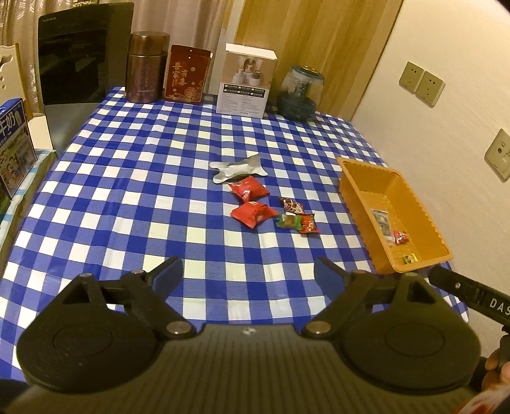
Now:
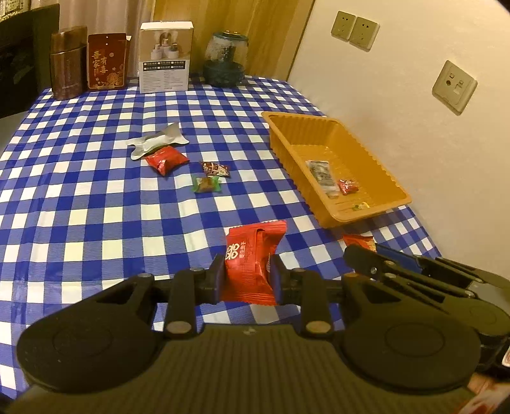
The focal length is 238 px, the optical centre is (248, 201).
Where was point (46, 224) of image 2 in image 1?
[122, 231]
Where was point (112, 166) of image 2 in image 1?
[193, 185]
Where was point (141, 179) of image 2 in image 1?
[224, 204]
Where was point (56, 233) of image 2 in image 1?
[134, 242]
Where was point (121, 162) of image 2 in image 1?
[203, 183]
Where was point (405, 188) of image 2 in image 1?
[448, 245]
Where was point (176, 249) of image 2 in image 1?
[256, 278]
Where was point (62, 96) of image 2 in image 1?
[136, 99]
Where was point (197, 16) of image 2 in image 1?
[275, 45]
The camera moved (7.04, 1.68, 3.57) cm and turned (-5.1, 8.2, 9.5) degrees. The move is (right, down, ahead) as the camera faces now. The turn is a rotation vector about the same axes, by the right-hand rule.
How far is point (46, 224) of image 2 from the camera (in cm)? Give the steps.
Same point in image 1: (122, 231)
Lens distortion: too large to triangulate
Depth by eye ≈ 24.1 cm
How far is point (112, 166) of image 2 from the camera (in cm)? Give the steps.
Same point in image 1: (193, 185)
Lens distortion: too large to triangulate
Depth by eye ≈ 34.7 cm
